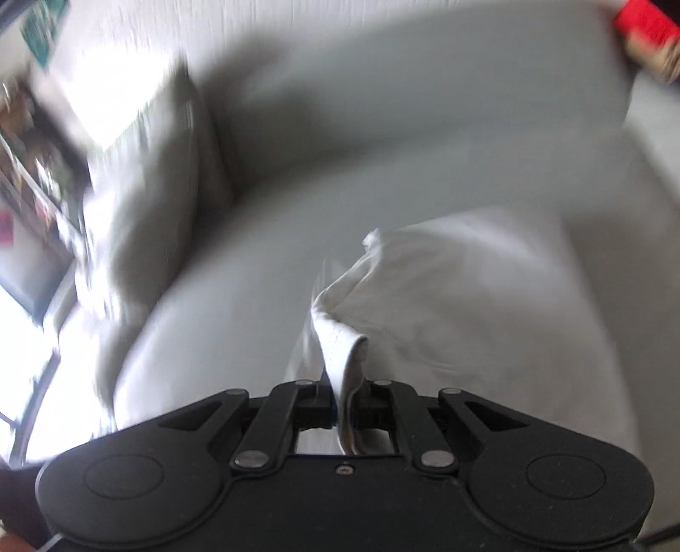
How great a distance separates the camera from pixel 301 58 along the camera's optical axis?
53.3 centimetres

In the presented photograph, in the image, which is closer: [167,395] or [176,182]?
[167,395]

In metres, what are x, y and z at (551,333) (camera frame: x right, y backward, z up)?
(0.126, -0.167, -0.024)

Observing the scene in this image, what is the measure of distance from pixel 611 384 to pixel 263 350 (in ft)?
0.994

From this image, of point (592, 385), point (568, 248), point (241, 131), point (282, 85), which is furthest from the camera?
point (241, 131)

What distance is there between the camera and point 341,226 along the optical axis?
0.414m

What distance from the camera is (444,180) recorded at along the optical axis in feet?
1.261

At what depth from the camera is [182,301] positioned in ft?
1.628

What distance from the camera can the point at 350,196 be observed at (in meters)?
0.463

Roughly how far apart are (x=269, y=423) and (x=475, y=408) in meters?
0.056

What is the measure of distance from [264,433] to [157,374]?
401 millimetres

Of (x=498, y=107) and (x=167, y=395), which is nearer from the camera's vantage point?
(x=167, y=395)

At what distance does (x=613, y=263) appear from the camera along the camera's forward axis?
0.633 feet

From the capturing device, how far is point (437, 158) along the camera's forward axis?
1.410 ft

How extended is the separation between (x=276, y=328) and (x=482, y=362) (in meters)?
0.220

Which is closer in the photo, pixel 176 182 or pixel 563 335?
pixel 563 335

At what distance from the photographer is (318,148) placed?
617 mm

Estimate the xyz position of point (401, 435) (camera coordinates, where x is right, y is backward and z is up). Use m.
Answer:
(0.013, -0.069, -0.033)

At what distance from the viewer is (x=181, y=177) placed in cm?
59.8

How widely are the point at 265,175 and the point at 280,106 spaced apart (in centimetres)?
17.4

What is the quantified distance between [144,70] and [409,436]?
125.0cm

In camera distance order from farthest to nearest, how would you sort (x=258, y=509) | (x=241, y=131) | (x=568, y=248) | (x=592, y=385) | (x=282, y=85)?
1. (x=241, y=131)
2. (x=282, y=85)
3. (x=568, y=248)
4. (x=592, y=385)
5. (x=258, y=509)

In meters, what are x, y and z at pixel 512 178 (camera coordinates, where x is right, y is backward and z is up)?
(0.198, -0.327, 0.141)
